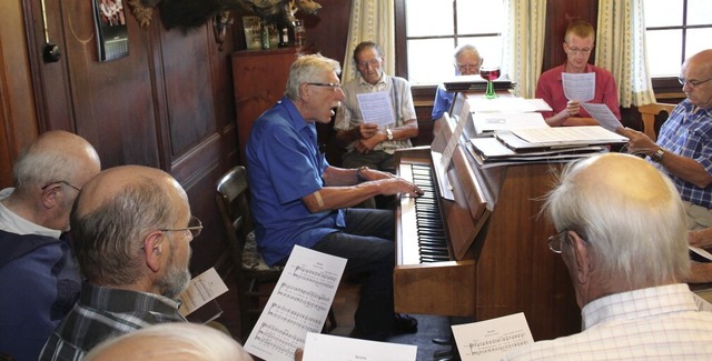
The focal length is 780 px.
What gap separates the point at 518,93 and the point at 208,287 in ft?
11.1

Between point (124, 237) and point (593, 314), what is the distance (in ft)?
3.18

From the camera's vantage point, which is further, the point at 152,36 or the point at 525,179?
the point at 152,36

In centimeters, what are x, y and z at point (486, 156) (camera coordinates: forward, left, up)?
(227, -38, 7)

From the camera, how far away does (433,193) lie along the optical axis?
10.9 feet

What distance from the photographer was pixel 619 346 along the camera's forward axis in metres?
1.34

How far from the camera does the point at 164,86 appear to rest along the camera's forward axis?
3518 mm

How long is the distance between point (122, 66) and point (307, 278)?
4.29 ft

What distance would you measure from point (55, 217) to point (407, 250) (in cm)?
113

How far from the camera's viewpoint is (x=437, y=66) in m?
5.42

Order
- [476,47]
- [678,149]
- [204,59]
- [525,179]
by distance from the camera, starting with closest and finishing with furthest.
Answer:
1. [525,179]
2. [678,149]
3. [204,59]
4. [476,47]

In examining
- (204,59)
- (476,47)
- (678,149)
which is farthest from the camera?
(476,47)

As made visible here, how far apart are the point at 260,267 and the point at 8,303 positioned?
135cm

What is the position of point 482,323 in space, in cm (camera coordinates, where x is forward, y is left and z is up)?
(174, -28, -32)

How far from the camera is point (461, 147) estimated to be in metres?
3.16

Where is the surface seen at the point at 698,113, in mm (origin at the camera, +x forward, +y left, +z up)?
(3275, -1445, 282)

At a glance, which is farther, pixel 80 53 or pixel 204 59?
pixel 204 59

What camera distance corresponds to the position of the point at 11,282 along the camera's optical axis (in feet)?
6.15

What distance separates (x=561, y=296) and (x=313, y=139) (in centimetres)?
146

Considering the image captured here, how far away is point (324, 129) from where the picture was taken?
200 inches

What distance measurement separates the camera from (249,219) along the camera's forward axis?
337 centimetres

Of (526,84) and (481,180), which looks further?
(526,84)

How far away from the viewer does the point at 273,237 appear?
3160 millimetres
